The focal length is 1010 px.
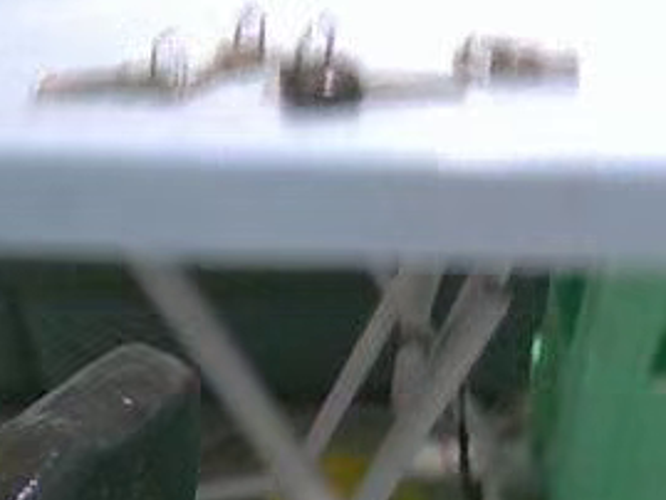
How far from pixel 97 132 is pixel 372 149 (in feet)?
0.332

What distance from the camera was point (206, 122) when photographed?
1.247 feet

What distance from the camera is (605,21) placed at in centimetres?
50.9

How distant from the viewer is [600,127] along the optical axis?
0.364 m

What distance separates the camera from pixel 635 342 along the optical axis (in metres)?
0.919

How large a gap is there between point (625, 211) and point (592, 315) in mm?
609

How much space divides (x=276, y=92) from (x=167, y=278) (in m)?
0.233

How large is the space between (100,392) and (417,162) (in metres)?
0.264

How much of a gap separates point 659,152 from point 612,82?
81mm

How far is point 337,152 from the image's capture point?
350 mm

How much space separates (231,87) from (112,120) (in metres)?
0.055

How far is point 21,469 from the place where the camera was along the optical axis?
2.88 inches

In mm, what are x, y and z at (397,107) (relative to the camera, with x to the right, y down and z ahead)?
(25, -54, 390)

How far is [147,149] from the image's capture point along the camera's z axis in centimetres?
36.0

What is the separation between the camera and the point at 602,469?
38.79 inches

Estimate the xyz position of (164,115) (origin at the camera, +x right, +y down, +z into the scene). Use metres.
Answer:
(-0.062, -0.050, 0.391)

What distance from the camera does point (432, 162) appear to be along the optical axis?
344mm

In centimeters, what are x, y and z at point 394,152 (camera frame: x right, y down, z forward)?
(2.2, -3.3, 34.8)
